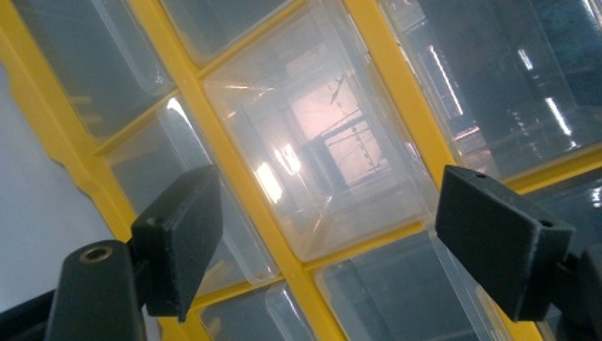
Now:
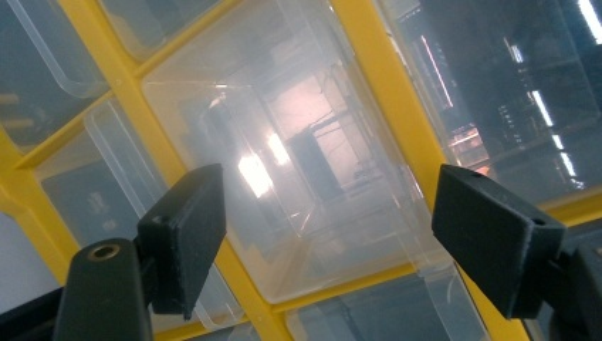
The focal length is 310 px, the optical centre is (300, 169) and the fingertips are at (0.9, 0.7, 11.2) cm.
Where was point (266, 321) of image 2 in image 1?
[298, 278]
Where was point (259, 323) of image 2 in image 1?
[292, 280]
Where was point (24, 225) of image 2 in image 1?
[98, 201]
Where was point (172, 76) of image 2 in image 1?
[225, 78]
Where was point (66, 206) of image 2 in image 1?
[130, 186]
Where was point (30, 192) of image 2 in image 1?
[103, 175]
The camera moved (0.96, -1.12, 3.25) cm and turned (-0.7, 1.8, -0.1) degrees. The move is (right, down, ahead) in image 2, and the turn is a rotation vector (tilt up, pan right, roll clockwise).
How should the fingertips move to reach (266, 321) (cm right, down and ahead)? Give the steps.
Same point in image 1: (298, 278)
Lens distortion: small
Without the rotation = (298, 278) rotated by (0.7, -1.8, 0.1) degrees = (288, 274)
Shift in y = 274 - 321 = -47 px
Pixels from centre = 274 - 169 = 105 px
Depth = (focal length * move down - pixels from centre * move ahead) / shift = (310 * (-1.12) - 105 * 3.25) / (-47) = (-347.2 - 341.25) / (-47) = -688.45 / (-47) = 14.6 cm
Right of the camera = (x - centre x) * depth / focal length = (266 - 300) * 14.6 / 310 = -1.6 cm
Down from the camera = (y - centre y) * depth / focal length = (321 - 169) * 14.6 / 310 = 7.2 cm
Offset = (right, down, depth) - fingertips = (-1.6, 7.2, 14.6) - (0.9, 0.7, 11.2) = (-2.5, 6.5, 3.4) cm
Is that point where the fingertips would close? no
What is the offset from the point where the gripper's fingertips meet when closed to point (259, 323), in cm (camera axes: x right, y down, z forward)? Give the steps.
Same point in image 1: (292, 280)
Lens distortion: small
Without the rotation = (292, 280) rotated by (0.7, -1.8, 0.1) degrees = (282, 276)
Shift in y = 276 - 323 = -47 px
Pixels from centre = 276 - 169 = 107 px
Depth = (focal length * move down - pixels from centre * move ahead) / shift = (310 * (-1.12) - 107 * 3.25) / (-47) = (-347.2 - 347.75) / (-47) = -694.95 / (-47) = 14.8 cm
Right of the camera = (x - centre x) * depth / focal length = (259 - 300) * 14.8 / 310 = -2.0 cm
Down from the camera = (y - centre y) * depth / focal length = (323 - 169) * 14.8 / 310 = 7.4 cm
Offset = (right, down, depth) - fingertips = (-2.0, 7.4, 14.8) - (0.9, 0.7, 11.2) = (-2.9, 6.7, 3.6) cm
Is that point where the fingertips would close? no
